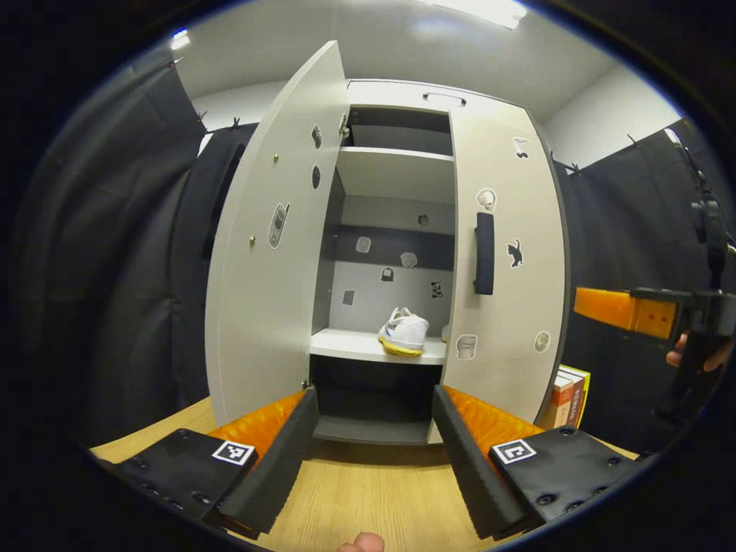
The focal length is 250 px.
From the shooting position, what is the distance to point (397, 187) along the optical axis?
1.910 ft

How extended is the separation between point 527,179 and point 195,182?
1174mm

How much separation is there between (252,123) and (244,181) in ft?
3.932

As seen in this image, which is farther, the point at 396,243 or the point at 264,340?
the point at 396,243

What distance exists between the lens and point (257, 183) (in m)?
0.193

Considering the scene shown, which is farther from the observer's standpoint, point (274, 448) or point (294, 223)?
point (294, 223)

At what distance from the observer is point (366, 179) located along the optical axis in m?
0.557

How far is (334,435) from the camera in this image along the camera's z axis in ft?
1.201

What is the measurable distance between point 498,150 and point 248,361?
0.613 metres

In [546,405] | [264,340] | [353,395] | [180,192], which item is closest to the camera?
[264,340]

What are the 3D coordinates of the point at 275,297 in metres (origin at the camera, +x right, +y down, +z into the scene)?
(-0.108, 0.027, 0.271)

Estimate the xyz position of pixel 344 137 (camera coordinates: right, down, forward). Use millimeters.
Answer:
(-54, -351, 466)

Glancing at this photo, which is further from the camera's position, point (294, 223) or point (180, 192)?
point (180, 192)

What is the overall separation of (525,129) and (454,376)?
0.675 meters

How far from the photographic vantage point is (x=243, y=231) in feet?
0.608

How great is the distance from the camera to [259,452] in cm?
6.8

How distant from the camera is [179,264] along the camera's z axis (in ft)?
2.513

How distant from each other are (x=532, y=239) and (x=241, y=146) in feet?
4.038

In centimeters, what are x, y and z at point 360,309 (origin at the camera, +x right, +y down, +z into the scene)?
(-1.9, 9.8, 62.7)

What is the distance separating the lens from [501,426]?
0.268 ft

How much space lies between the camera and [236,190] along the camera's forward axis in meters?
0.171

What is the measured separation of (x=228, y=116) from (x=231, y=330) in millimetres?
1405

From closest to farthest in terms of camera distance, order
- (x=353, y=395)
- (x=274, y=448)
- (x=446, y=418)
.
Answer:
(x=274, y=448)
(x=446, y=418)
(x=353, y=395)
